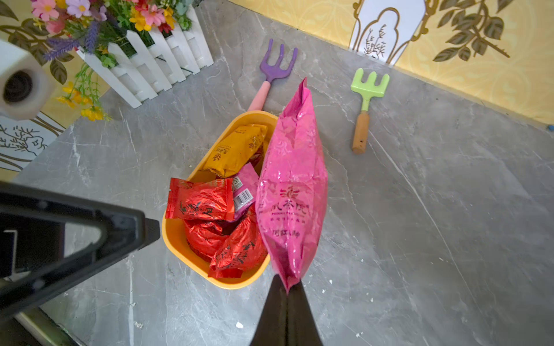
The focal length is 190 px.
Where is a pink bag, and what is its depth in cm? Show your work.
Location: (291, 196)
Edges: (277, 272), (312, 100)
Size in the image = √((312 − 277)² + (272 − 100)²) = 176 px
Physical size ≈ 9.9 cm
Distance from the camera = focal length × physical size / size in the image = 190 × 9.9 / 176 = 10.7 cm
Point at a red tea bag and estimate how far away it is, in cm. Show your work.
Location: (202, 201)
Edges: (168, 198), (233, 199)
Size in the image = √((233 − 168)² + (199 − 198)²) = 65 px
Physical size ≈ 9.1 cm
Distance from the camera = focal length × physical size / size in the image = 190 × 9.1 / 65 = 26.6 cm
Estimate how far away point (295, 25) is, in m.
0.525
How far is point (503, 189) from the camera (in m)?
0.355
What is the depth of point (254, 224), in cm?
23.9
